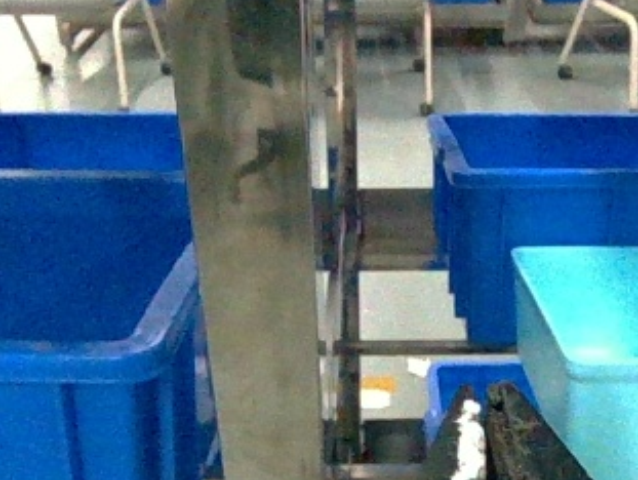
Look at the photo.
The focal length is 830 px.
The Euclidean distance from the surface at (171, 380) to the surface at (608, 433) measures 28.9cm.
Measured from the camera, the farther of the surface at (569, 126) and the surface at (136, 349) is the surface at (569, 126).
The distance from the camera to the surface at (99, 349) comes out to 40.0cm.
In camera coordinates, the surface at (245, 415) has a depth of 29.7cm.
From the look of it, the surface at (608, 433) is 54.2cm from the camera.
